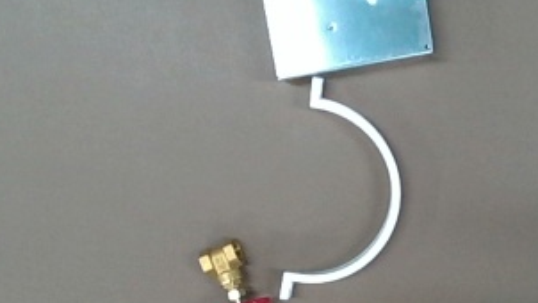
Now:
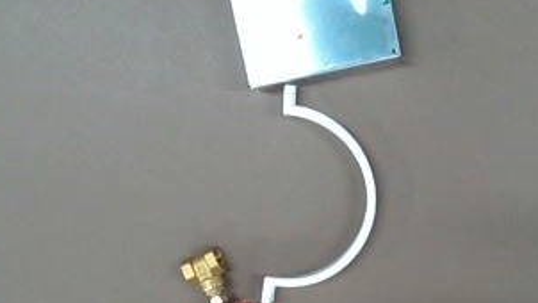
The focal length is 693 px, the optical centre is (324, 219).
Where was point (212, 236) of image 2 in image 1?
[232, 228]
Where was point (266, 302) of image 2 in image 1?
[284, 297]
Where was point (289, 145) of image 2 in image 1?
[314, 138]
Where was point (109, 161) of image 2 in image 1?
[129, 148]
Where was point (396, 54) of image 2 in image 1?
[428, 50]
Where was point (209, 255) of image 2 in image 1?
[228, 248]
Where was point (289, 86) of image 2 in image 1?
[316, 78]
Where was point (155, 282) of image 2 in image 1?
[172, 273]
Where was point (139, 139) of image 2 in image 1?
[161, 127]
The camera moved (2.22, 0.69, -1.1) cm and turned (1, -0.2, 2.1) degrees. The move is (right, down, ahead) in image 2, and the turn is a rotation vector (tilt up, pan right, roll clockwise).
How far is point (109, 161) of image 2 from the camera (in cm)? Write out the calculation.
Match in image 1: (129, 148)
Lens distortion: small
With the camera's turn undone = (129, 148) rotated by (-1, 0.2, -2.1) degrees = (130, 167)
Parallax in x = 130 - 109 = 21 px
Pixels from centre = 130 - 324 = -194 px
Depth = (focal length × move right - pixels from centre × move ahead) / parallax = (693 × 2.22 - (-194) × (-1.1)) / 21 = (1538.46 - 213.4) / 21 = 1325.06 / 21 = 63.1 cm
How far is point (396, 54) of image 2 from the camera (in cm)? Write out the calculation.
Match in image 1: (428, 50)
Lens distortion: small
With the camera's turn undone = (428, 50) rotated by (-1, 0.2, -2.1) degrees = (424, 59)
Parallax in x = 424 - 396 = 28 px
Pixels from centre = 424 - 324 = 100 px
Depth = (focal length × move right - pixels from centre × move ahead) / parallax = (693 × 2.22 - 100 × (-1.1)) / 28 = (1538.46 - (-110)) / 28 = 1648.46 / 28 = 58.9 cm
